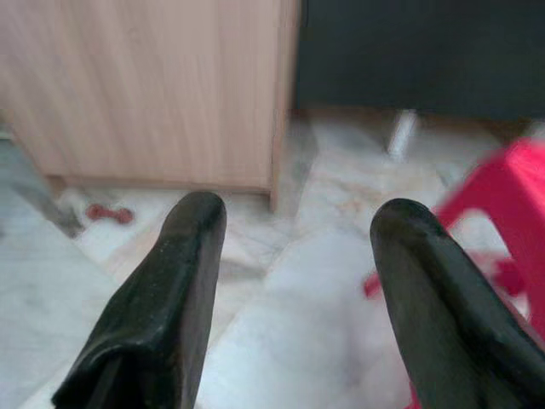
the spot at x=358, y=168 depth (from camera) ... 40.8 inches.
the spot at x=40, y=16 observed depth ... 21.3 inches.
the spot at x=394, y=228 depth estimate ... 3.6 inches.
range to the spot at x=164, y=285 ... 2.4 inches.
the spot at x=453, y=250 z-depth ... 2.9 inches.
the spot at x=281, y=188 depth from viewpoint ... 37.8 inches.
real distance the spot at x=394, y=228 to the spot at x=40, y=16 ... 26.6 inches.
